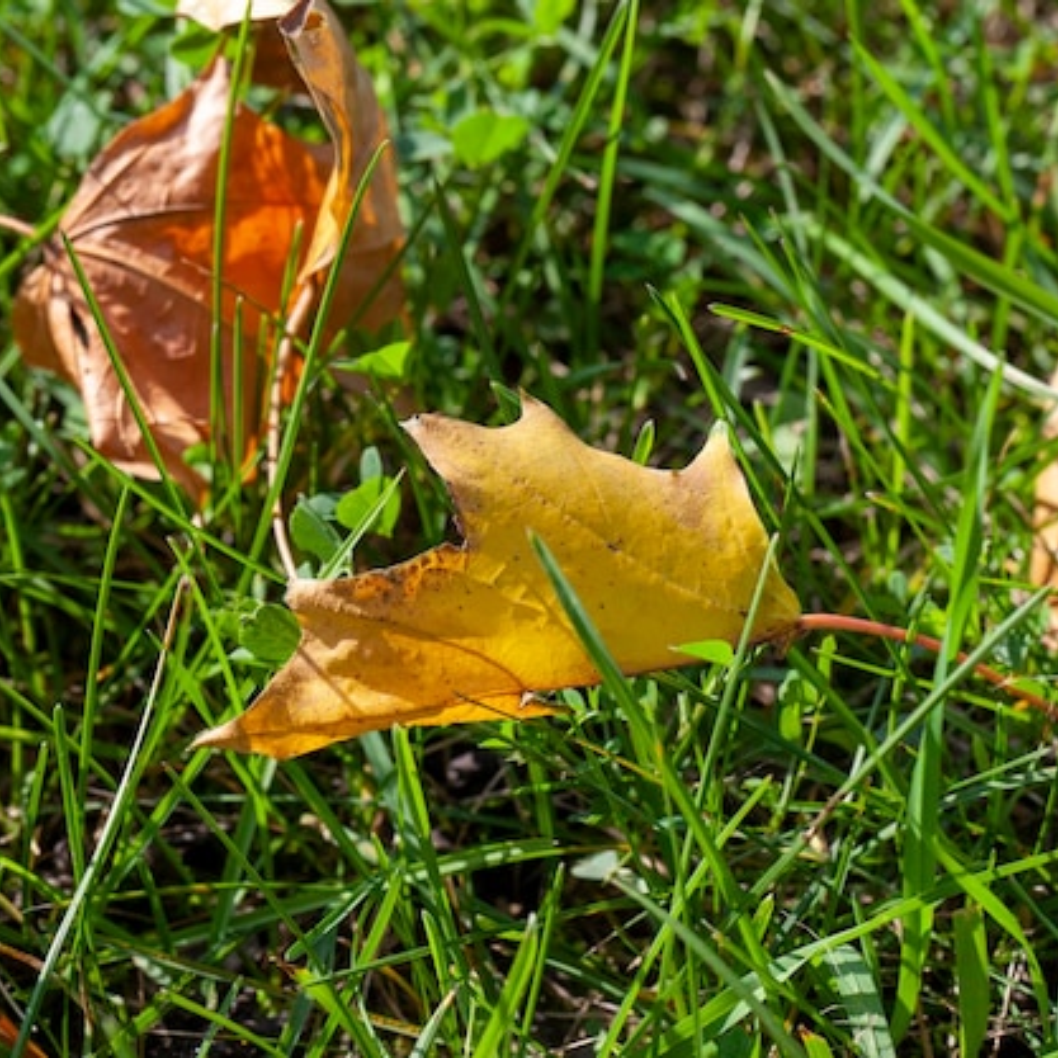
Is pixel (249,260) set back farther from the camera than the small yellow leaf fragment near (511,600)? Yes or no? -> yes
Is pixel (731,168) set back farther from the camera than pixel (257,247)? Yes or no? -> yes
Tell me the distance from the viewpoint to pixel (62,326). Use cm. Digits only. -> 44.4
